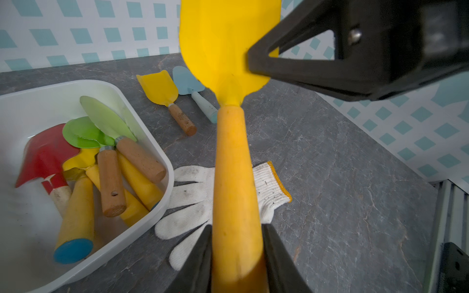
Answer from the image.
Scanning the image like a line of Arabic text, which would you come to first, the white work glove or the red shovel?
The white work glove.
Which side of the wooden handle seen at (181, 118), right or left as the camera sees it, would you poke so that it slides farther from the red shovel?
Left.
A scan reads the image's pixels row by row starting from the bottom. Which does it reach first, the wooden handle or the white work glove?
The white work glove.
Looking from the bottom of the picture upward, is the wooden handle seen earlier than the white work glove?
No.
